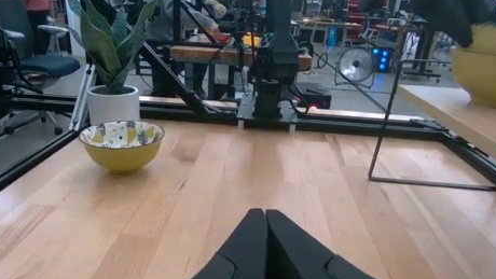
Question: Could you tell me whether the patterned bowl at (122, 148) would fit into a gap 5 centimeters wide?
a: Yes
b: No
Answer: b

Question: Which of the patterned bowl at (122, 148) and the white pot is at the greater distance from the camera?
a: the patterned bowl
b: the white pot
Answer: b

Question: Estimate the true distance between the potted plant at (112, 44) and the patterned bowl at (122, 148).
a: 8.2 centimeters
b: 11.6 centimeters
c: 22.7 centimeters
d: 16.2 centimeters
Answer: c

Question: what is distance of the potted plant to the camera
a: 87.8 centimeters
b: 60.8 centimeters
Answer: b

